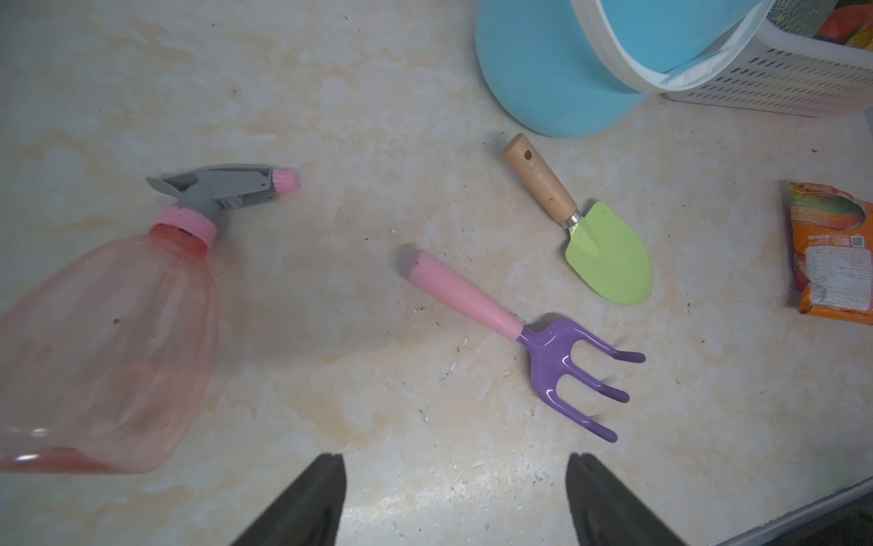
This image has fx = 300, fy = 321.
Sighting down the gripper, is the purple pink-handled pronged rake at <557, 358> within 50 millimeters of that line?
=> Nope
Which is the closer one to the gripper tips, the pink translucent spray bottle at <109, 340> or the light-green wooden-handled trowel at <610, 254>?
=> The pink translucent spray bottle
Estimate the camera's range to the purple pink-handled pronged rake at <557, 358>. Report lengths in mm.
=> ~256 millimeters
